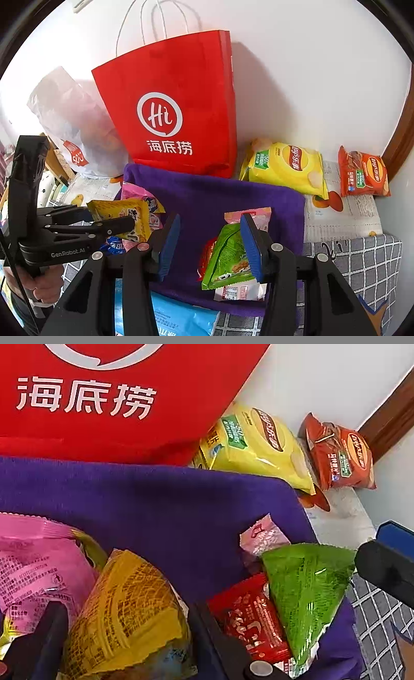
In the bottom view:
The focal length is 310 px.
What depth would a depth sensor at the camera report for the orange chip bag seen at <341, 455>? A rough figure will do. 19 inches
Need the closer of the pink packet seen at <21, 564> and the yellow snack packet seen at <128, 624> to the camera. the yellow snack packet
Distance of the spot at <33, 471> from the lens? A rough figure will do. 8 inches
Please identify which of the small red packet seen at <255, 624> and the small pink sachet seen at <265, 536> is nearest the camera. the small red packet
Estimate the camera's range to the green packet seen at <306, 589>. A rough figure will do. 8 inches
